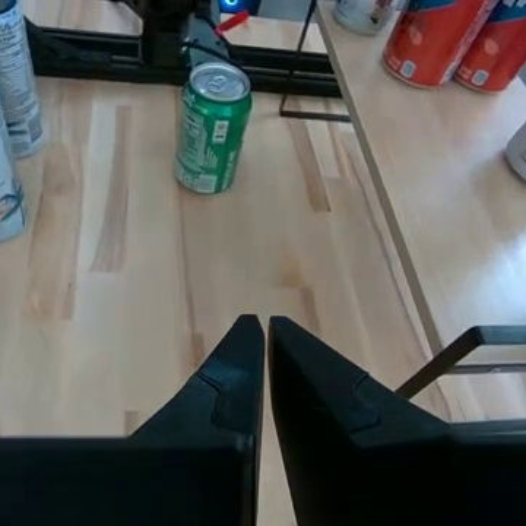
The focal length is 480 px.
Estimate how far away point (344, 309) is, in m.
0.452
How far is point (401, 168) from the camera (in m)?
0.359
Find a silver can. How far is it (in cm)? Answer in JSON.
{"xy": [0, 28], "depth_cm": 37.7}
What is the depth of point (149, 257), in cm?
45.0
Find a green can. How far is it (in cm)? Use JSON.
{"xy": [218, 89], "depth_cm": 41.5}
